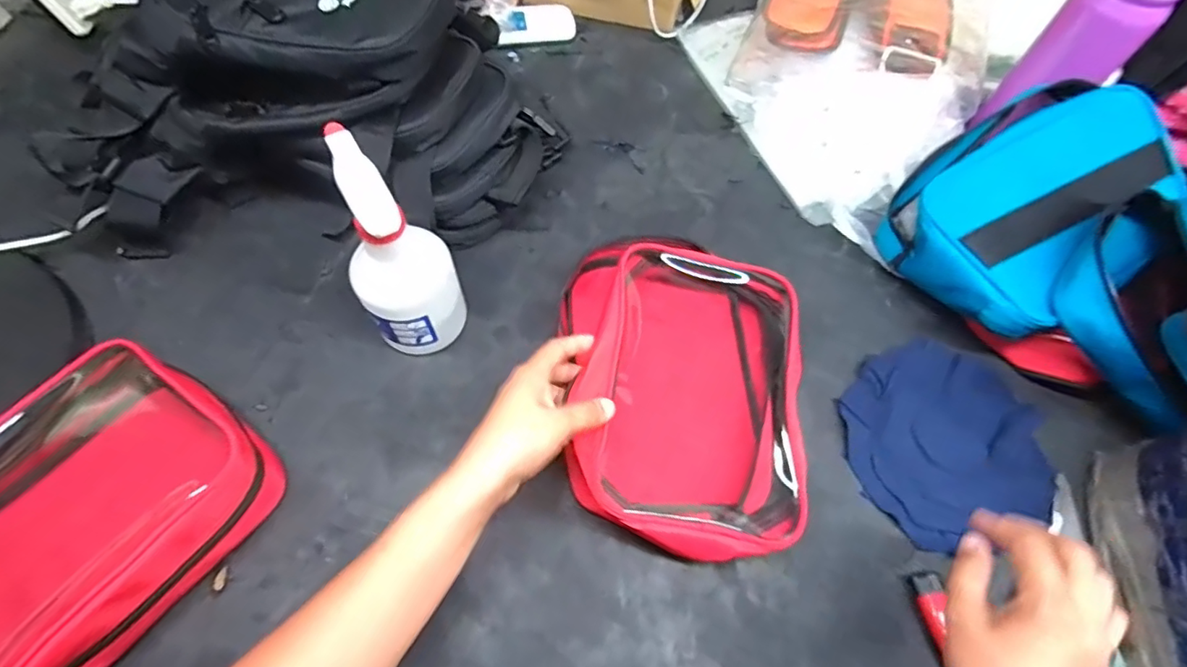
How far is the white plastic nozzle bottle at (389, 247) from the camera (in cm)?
43.3
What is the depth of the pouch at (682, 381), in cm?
45.2
